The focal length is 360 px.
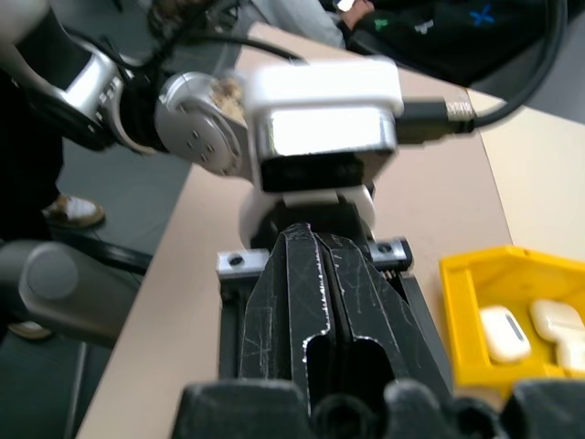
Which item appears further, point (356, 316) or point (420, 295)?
point (420, 295)

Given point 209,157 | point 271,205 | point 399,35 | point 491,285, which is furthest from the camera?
point 399,35

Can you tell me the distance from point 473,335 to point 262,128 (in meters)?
0.284

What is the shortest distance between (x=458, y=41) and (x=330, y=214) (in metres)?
0.949

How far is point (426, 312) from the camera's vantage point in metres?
0.126

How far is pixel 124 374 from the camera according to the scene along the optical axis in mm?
263

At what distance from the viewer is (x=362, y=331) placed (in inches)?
2.37

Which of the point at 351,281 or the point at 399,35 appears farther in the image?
the point at 399,35

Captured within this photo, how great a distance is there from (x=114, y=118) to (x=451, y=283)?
0.314 metres

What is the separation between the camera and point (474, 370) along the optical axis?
0.282m

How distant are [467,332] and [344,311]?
0.934 ft

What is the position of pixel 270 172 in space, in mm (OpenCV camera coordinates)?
(-5, -13, 102)

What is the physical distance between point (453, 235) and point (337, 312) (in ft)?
1.292

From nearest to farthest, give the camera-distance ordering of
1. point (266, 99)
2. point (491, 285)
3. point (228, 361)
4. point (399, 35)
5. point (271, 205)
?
1. point (266, 99)
2. point (228, 361)
3. point (271, 205)
4. point (491, 285)
5. point (399, 35)

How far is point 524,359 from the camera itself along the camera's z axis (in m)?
0.329

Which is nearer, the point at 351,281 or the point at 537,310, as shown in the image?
the point at 351,281

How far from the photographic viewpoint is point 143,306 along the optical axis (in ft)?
0.964

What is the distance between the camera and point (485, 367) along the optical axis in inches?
10.97

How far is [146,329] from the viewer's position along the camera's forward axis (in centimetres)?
28.4

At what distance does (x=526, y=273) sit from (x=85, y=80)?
40.2 centimetres

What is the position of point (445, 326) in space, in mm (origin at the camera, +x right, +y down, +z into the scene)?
(147, 101, 337)

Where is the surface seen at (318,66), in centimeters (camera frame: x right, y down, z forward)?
(0.8, -4.0, 9.6)

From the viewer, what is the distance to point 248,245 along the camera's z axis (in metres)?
0.171
